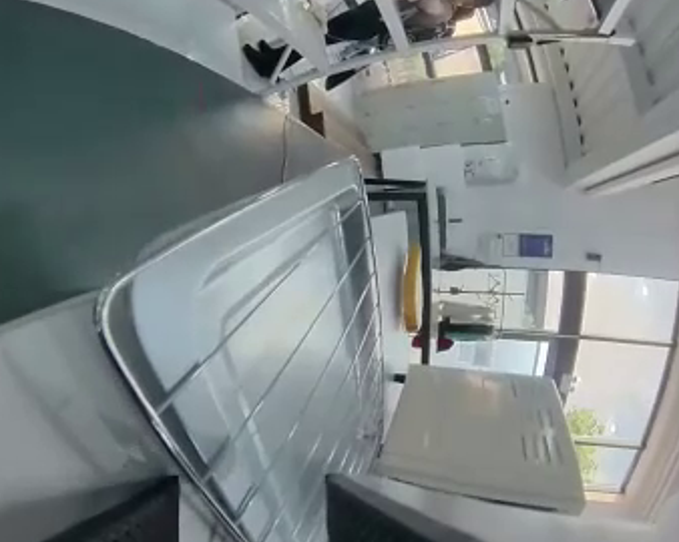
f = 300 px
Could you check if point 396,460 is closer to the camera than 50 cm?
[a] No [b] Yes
b
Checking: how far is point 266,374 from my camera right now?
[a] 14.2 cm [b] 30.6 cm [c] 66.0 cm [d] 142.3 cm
a
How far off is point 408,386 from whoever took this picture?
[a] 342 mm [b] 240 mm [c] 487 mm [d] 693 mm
c
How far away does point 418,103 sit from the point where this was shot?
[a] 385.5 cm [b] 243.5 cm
a
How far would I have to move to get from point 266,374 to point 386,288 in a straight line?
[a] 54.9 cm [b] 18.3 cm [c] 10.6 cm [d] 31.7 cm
d
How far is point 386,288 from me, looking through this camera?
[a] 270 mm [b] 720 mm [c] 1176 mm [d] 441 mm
d
